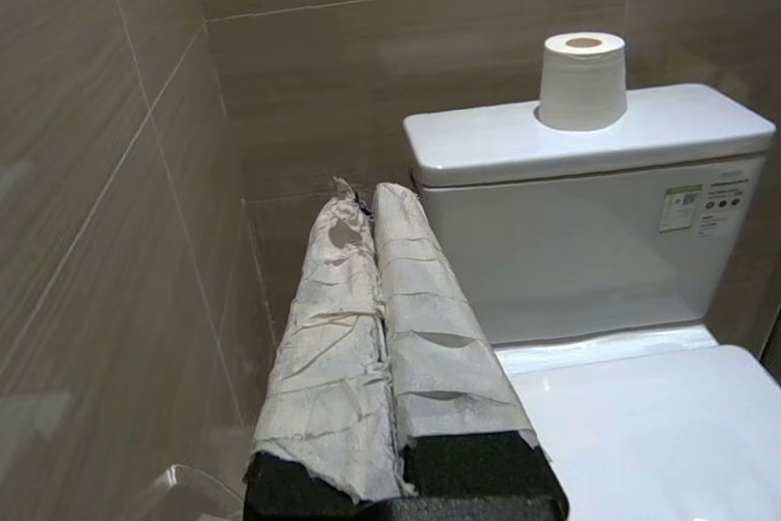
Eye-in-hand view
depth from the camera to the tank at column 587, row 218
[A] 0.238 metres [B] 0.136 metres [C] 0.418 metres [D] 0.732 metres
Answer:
[D] 0.732 metres
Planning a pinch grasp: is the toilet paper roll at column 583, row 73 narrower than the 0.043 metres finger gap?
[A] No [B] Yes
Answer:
[A] No
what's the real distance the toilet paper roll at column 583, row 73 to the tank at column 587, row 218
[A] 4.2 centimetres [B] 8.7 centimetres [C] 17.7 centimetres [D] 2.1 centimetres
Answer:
[C] 17.7 centimetres
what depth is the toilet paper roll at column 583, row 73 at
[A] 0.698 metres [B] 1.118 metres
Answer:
[A] 0.698 metres
